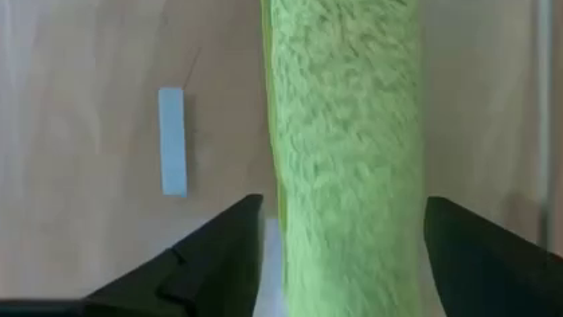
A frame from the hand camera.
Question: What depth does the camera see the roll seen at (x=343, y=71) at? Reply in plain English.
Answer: The roll seen at (x=343, y=71) lies at roughly 11.5 cm from the camera.

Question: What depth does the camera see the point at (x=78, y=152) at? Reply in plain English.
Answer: The point at (x=78, y=152) lies at roughly 16.9 cm from the camera.

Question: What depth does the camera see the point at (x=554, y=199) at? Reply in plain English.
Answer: The point at (x=554, y=199) lies at roughly 15.9 cm from the camera.

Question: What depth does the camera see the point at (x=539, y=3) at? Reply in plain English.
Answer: The point at (x=539, y=3) lies at roughly 15.1 cm from the camera.

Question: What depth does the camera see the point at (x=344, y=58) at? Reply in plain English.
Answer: The point at (x=344, y=58) lies at roughly 11.5 cm from the camera.

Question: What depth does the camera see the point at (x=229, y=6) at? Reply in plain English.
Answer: The point at (x=229, y=6) lies at roughly 15.8 cm from the camera.

